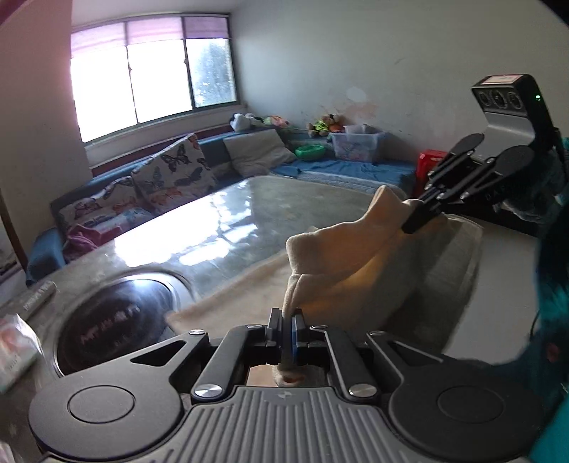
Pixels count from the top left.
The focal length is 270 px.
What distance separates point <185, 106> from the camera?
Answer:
I'd estimate 99.6 in.
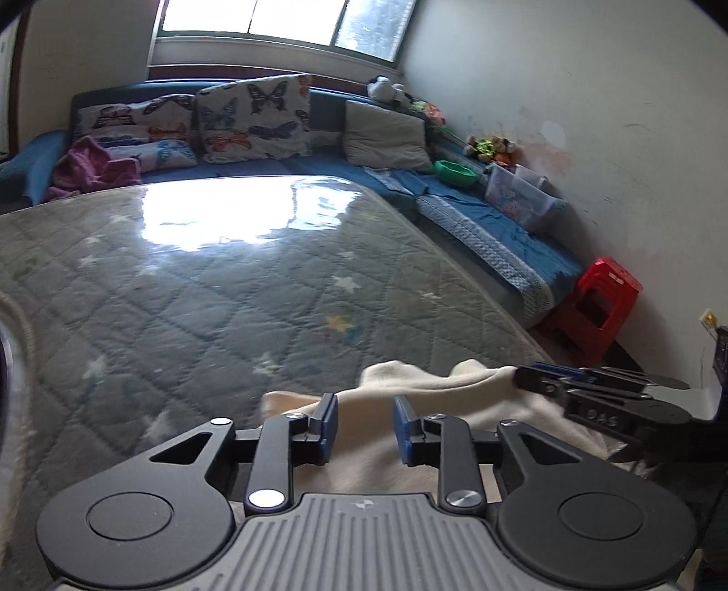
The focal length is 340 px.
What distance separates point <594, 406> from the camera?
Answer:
I'd estimate 6.5 in.
